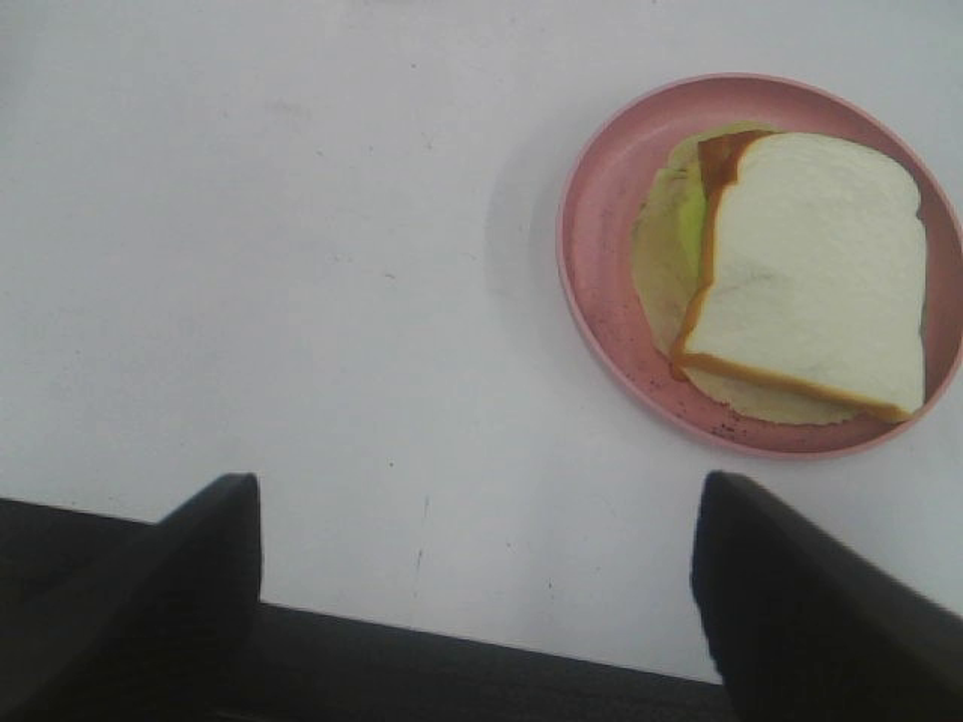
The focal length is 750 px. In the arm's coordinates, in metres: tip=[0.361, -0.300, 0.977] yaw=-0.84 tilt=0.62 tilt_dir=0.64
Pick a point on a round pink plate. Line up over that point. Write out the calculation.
Round pink plate: at (607, 188)
Where the gripper would land: (436, 526)
Error right in the picture ≈ 0.089 m
Error up in the picture ≈ 0.176 m
Picture right, in the arm's axes = (cos(yaw), sin(yaw)) = (cos(-0.84), sin(-0.84)) = (0.667, -0.745)
Picture up, in the arm's axes = (-sin(yaw), cos(yaw)) = (0.745, 0.667)
Move = error right * picture right + error up * picture up = 0.089 * (0.667, -0.745) + 0.176 * (0.745, 0.667) = (0.190, 0.051) m
Target = tip + move = (0.361, -0.300) + (0.190, 0.051) = (0.551, -0.249) m
Distance to move = sqrt(0.190^2 + 0.051^2) = 0.197 m
Lined up to begin with (within 0.02 m)? 0.197 >= 0.02, so no
